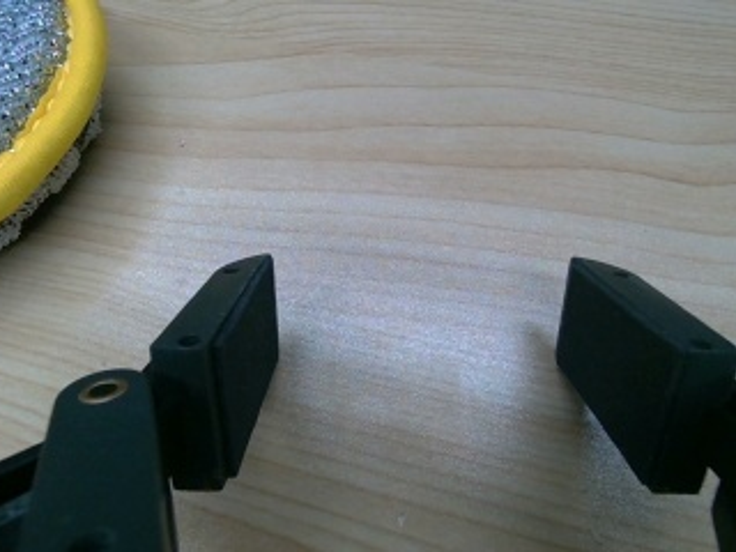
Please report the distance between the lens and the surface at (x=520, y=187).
131 millimetres.

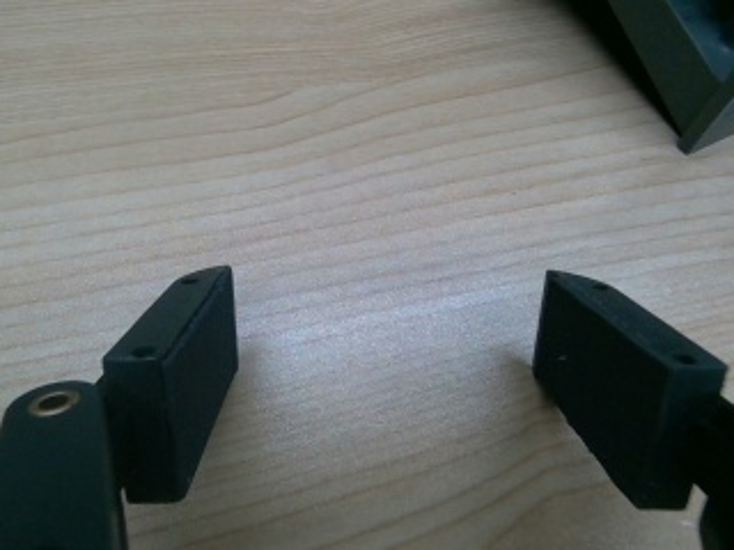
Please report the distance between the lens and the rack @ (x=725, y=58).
135 millimetres.

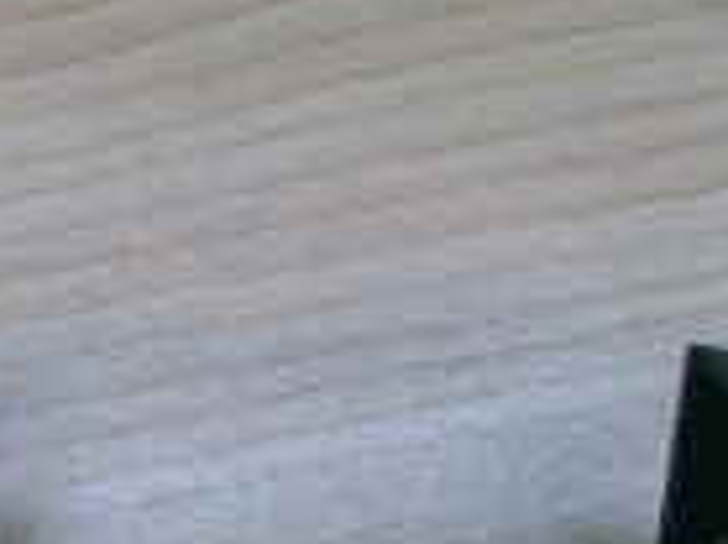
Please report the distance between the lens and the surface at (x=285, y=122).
138 millimetres.

